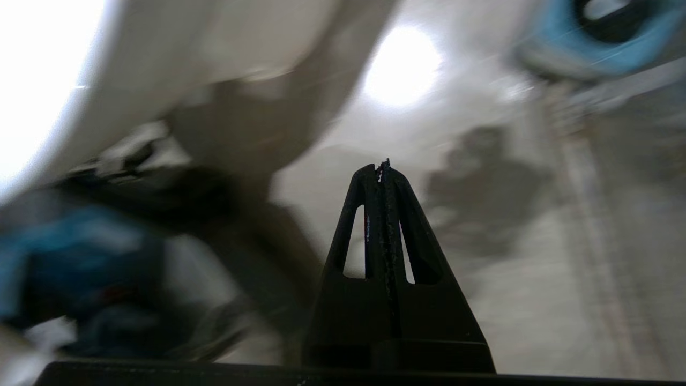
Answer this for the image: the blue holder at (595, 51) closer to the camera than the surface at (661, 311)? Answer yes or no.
Yes
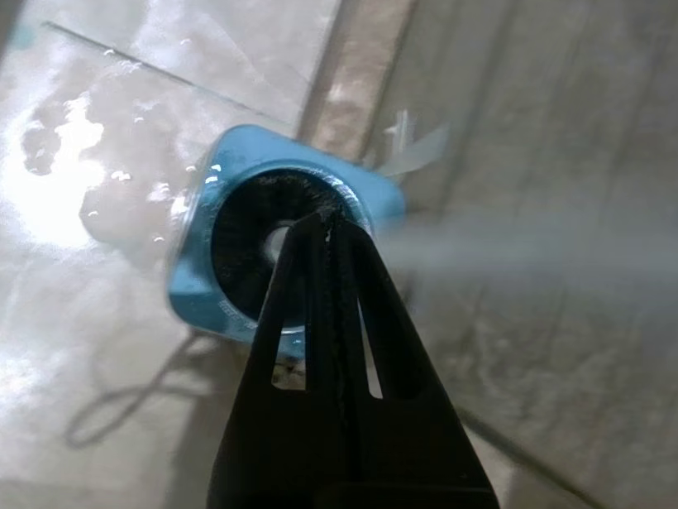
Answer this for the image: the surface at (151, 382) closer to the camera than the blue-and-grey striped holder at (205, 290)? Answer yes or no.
No
